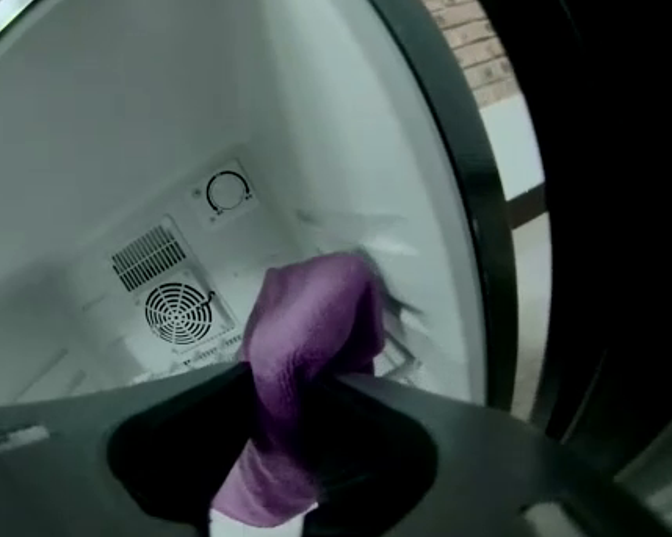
does the cloth @ (299, 376) sit closer to the lens than the point at (132, 266) does
Reply YES or NO.
YES
For this image, determine the depth of the point at (130, 356). (in centimetres)
22.5
What distance separates the point at (310, 359) from the camera in centimetres?
9.0
Along the viewing direction, how far away is the point at (205, 299) in centimetres?
23.3
Estimate the distance between the camera and the point at (274, 335). (in centimetres)
9.7
What's the z-distance of the point at (298, 410) from the camera in centimetres?
8.7
What's the range from the camera to the point at (273, 229) in centimetres?
23.9
